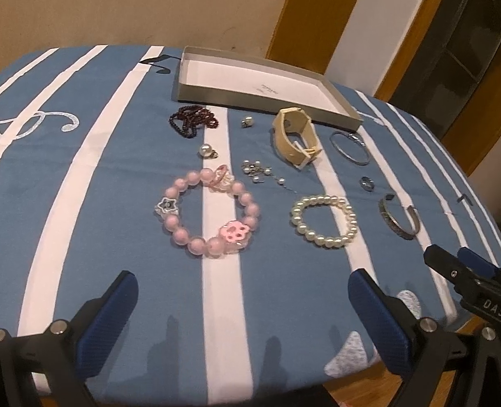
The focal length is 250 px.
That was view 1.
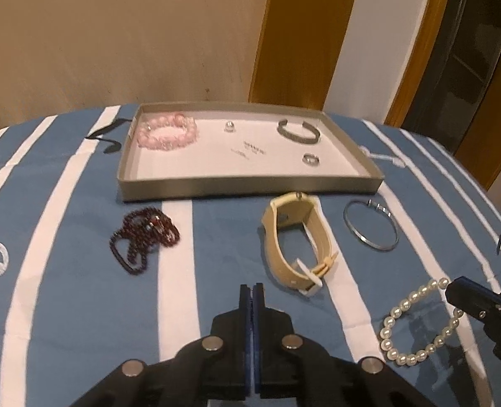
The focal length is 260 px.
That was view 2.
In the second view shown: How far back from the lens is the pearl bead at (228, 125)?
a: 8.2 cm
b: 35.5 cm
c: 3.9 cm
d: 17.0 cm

b

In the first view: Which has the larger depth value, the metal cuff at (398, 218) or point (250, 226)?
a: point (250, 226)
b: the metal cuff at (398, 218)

b

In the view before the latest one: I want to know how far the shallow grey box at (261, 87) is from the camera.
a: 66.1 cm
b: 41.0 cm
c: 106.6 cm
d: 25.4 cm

b

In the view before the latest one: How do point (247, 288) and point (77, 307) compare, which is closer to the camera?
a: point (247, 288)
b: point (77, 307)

b

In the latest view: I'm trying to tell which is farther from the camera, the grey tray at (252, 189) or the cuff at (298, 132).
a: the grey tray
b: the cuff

b

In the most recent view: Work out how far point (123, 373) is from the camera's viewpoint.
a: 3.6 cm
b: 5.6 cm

b

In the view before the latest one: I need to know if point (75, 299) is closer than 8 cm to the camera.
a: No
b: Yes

a

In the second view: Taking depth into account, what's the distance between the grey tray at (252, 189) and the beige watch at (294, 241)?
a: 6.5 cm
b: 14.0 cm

a

